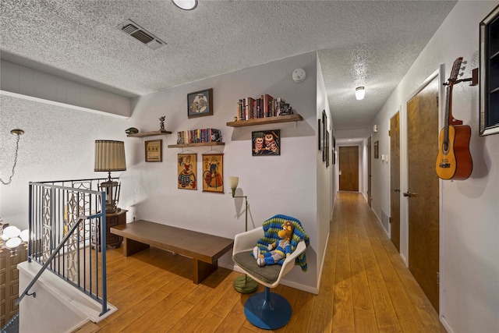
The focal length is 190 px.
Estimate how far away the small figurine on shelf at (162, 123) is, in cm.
296.1
